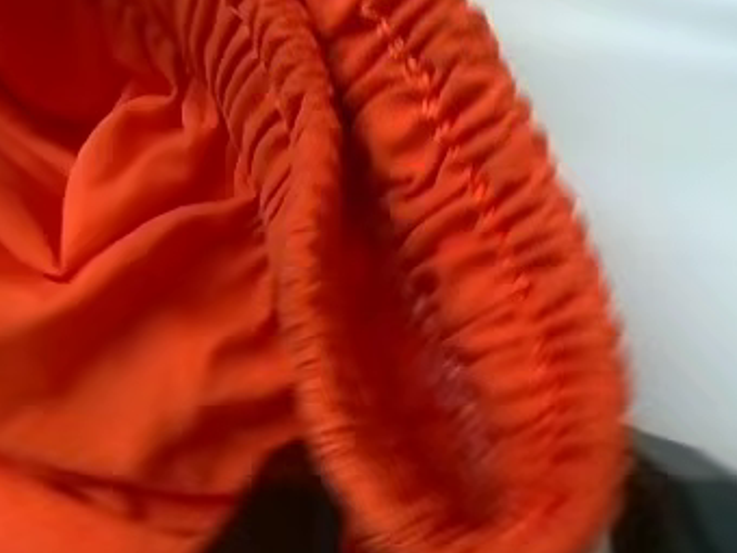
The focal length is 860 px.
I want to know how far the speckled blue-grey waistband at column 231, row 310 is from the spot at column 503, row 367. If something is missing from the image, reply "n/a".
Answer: n/a
